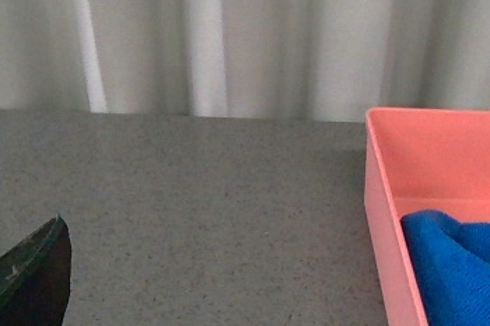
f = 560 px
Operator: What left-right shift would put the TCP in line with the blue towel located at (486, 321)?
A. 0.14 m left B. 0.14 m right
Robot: B
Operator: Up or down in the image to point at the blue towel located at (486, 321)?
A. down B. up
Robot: A
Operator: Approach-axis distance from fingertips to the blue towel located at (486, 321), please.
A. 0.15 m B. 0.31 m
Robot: A
